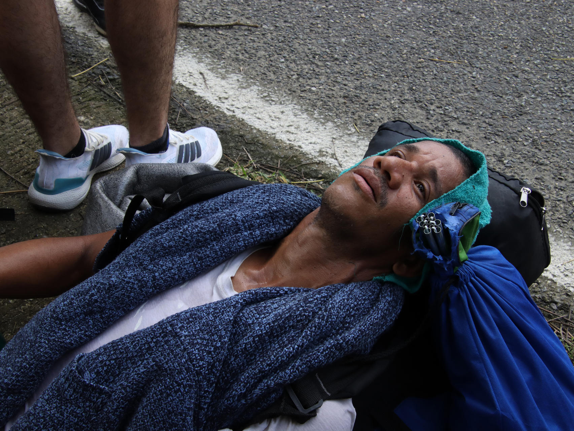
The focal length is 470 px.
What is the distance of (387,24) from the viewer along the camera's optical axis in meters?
3.84

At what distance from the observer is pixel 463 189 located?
1712mm

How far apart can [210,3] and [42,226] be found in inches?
99.0

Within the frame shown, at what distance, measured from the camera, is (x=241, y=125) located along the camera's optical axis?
302 cm

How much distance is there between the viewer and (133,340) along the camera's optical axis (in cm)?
140

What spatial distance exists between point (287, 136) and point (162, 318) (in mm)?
1688

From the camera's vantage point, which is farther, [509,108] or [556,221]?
[509,108]

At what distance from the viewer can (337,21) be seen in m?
3.86

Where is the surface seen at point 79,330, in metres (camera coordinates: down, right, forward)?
(0.36, -0.65, 1.51)

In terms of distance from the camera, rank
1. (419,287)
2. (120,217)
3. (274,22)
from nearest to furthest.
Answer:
(419,287), (120,217), (274,22)

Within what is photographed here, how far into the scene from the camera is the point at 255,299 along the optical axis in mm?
1529

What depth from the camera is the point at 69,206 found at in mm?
2464

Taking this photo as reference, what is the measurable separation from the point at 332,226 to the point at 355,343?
45cm

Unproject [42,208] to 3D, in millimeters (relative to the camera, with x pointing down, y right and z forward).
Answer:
(-37, -1256, 2459)

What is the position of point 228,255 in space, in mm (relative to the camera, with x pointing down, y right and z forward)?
(145, -210, 1712)

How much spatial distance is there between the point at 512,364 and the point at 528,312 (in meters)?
0.20

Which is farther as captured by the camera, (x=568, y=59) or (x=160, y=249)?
(x=568, y=59)

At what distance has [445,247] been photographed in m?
1.45

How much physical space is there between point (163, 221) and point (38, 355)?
59cm

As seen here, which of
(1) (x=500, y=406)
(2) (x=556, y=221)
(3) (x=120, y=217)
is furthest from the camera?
(2) (x=556, y=221)

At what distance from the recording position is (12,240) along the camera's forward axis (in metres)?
2.35

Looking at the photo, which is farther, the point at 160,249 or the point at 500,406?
the point at 160,249

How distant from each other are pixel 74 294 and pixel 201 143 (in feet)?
4.45
